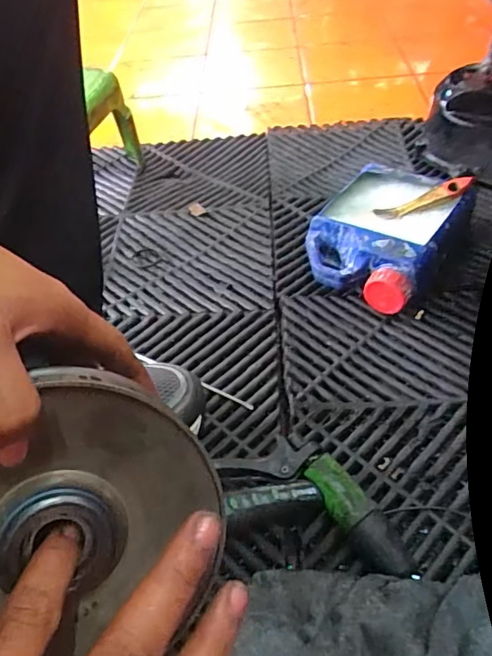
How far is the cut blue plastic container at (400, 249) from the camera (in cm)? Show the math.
Edge pixels: (470, 176), (379, 313)
True span ≈ 18.5 cm
Span in pixels = sqrt((470 - 379)^2 + (313 - 176)^2) = 164 px
Focal length ≈ 530 px
Distance = focal length * true span / span in pixels = 530 * 18.5 / 164 = 59.8 cm
